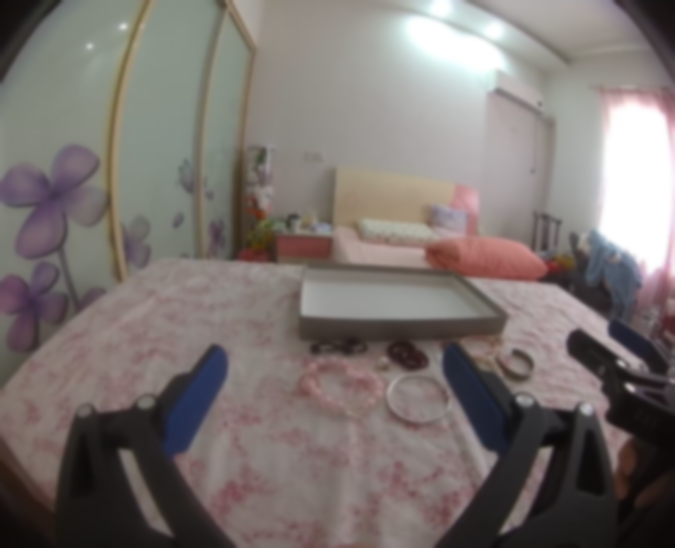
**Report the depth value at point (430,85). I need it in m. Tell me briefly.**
1.94m.

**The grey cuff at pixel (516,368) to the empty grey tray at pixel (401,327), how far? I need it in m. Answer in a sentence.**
The distance is about 0.18m.

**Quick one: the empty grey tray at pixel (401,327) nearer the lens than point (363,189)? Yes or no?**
yes

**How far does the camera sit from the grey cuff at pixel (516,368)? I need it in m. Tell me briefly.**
0.28m, roughly.

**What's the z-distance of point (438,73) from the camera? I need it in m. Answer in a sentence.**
The depth is 1.89m.

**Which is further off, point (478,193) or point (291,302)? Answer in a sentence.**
It's point (478,193).

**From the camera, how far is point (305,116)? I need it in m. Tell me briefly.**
Looks like 2.03m.

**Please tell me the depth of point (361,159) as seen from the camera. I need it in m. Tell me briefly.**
2.21m from the camera.

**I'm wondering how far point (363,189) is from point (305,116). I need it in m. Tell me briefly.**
Roughly 0.87m.

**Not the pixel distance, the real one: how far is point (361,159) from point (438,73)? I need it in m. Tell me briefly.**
About 1.32m, straight-line.

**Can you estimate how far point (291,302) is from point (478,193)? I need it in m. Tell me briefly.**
Looks like 2.68m.

